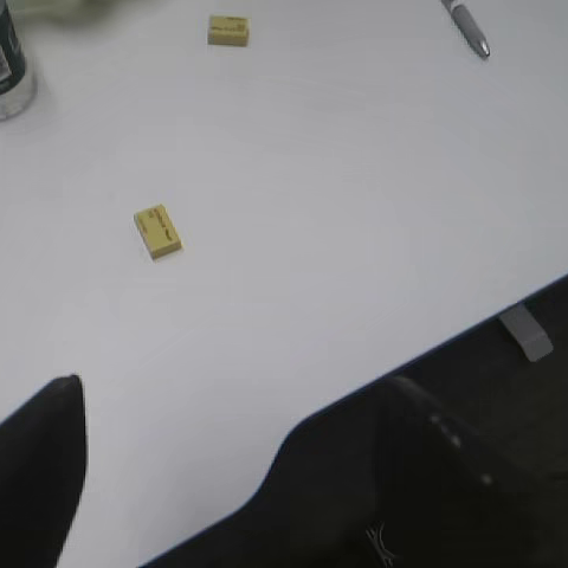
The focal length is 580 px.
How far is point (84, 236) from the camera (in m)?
0.389
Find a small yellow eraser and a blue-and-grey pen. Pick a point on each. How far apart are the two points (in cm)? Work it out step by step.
Small yellow eraser: pixel (228, 30), depth ~ 47.0 cm
Blue-and-grey pen: pixel (463, 18), depth ~ 49.2 cm
Gap across the image ~ 19.8 cm
Depth gap = 49.2 - 47.0 = 2.2 cm
Straight-line distance = sqrt(gap across the image**2 + depth gap**2) = sqrt(19.8**2 + 2.2**2) = 19.9 cm
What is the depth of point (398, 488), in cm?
10.4
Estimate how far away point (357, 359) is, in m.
0.352
